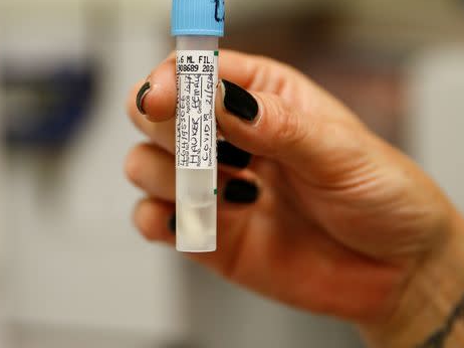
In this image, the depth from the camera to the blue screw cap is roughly 42.0 cm.
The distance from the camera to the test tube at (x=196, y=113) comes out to 42.2 cm.
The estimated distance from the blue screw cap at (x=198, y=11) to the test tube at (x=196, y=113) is 3.1 cm.
